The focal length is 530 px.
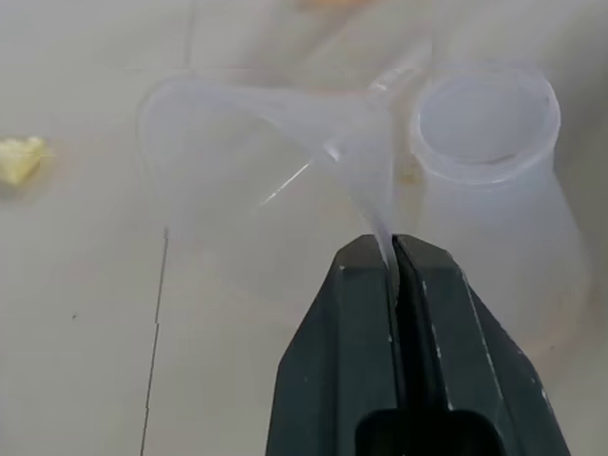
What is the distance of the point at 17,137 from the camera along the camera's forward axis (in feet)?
1.658

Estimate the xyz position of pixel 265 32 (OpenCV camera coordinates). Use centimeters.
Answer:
(-3.3, -17.0, 45.2)

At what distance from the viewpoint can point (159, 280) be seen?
0.335 meters

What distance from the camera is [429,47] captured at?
14.20 inches

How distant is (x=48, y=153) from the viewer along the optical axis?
47.6 cm

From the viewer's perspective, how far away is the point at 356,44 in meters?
0.394

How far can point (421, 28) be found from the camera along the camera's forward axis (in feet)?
1.234

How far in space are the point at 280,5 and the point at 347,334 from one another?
0.457 m

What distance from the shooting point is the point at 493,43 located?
13.32 inches

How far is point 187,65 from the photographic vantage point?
1.548 ft

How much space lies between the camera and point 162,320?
325 mm

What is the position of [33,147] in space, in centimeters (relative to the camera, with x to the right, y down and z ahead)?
(-23.8, -7.1, 47.8)

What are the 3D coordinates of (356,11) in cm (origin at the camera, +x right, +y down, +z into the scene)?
(4.3, -17.6, 41.7)
